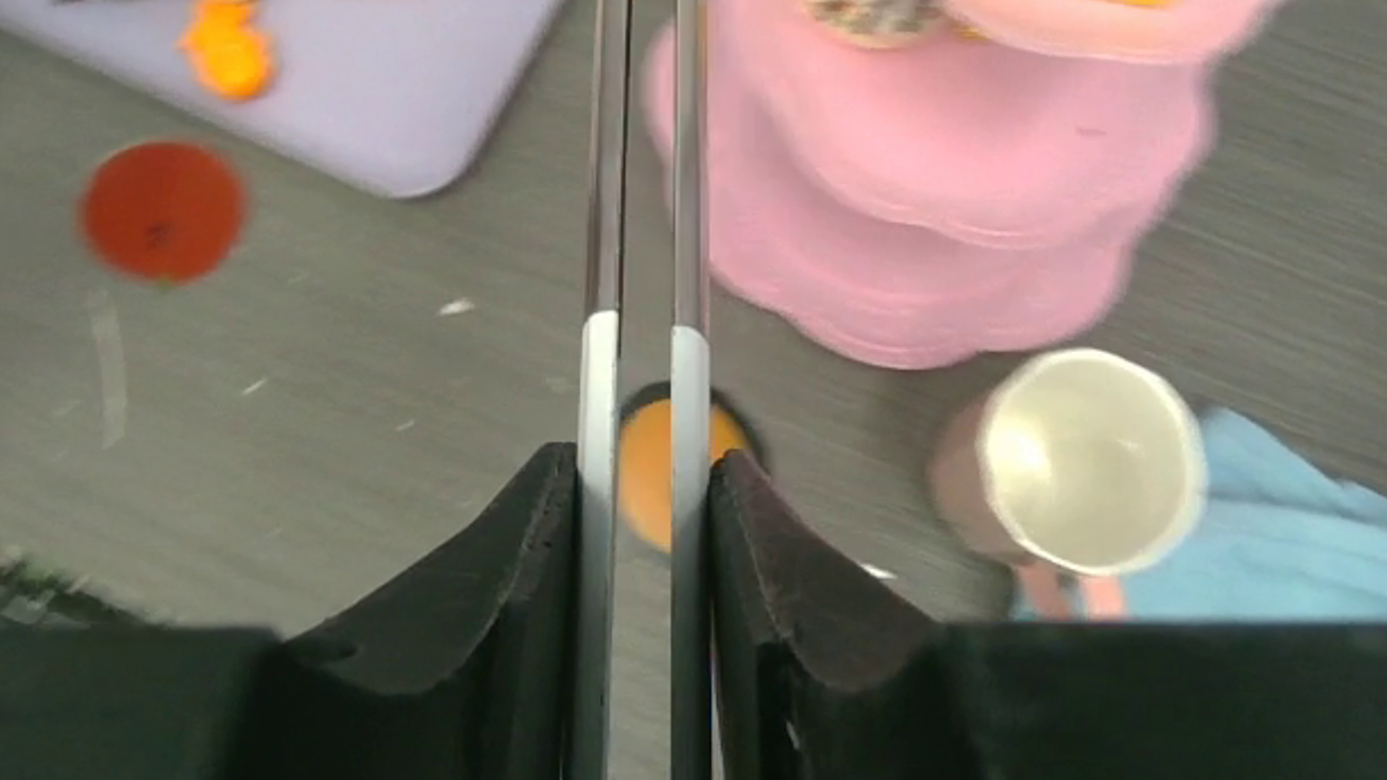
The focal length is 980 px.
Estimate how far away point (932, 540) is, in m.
0.467
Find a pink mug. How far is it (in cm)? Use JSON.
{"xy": [1068, 461], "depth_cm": 44.7}
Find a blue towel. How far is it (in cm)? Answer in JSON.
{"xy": [1308, 552], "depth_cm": 41.6}
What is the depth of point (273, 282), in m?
0.492
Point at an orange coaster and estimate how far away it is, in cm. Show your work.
Pixel: (159, 212)
Edge pixels: (90, 185), (239, 235)
Apparent size = √((239 - 90)² + (235 - 185)²) = 157 px
Real size ≈ 8.4 cm
Distance = focal length · real size / apparent size = 980 · 8.4 / 157 = 52.4 cm
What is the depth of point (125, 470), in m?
0.472
